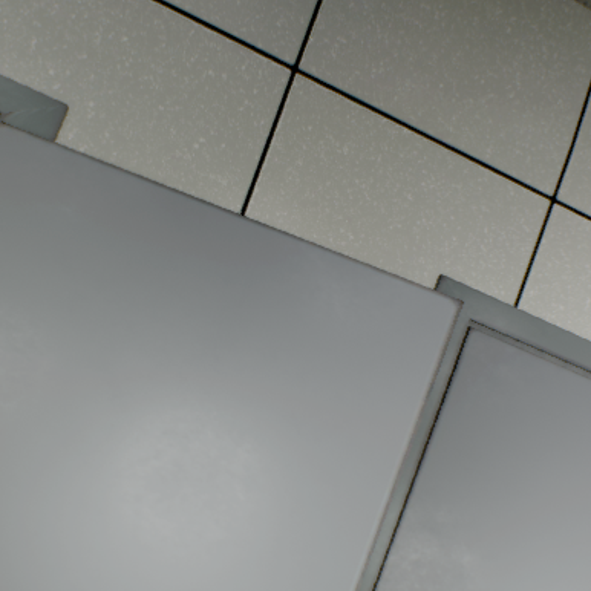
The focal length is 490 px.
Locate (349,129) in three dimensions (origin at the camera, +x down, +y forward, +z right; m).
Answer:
(-0.53, 1.63, 0.17)

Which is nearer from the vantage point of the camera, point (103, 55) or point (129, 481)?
point (129, 481)

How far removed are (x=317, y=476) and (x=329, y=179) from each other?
913mm

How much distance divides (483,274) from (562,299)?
1.06 ft

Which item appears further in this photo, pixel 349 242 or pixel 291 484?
pixel 349 242

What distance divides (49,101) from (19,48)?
19 cm

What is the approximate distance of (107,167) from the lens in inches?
50.5

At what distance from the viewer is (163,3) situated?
4.91 feet

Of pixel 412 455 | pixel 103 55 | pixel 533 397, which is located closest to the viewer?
pixel 103 55

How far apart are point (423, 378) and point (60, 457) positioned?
960 mm

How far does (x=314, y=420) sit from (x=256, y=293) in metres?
0.36

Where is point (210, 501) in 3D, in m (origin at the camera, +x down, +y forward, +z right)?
(0.53, 1.22, -0.22)

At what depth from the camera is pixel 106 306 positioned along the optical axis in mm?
1244

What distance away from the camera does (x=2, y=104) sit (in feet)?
4.39

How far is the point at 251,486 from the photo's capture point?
4.03ft

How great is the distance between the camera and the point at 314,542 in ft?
4.03

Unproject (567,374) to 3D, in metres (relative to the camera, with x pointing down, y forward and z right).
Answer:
(0.28, 1.78, 0.95)

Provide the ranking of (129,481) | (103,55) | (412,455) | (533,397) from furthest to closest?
(533,397) → (412,455) → (103,55) → (129,481)

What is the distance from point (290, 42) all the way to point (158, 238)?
0.80 metres

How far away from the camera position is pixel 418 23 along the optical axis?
1.71m

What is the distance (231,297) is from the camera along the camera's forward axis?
1.28 meters

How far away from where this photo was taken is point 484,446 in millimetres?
1688

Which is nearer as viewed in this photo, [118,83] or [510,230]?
[118,83]
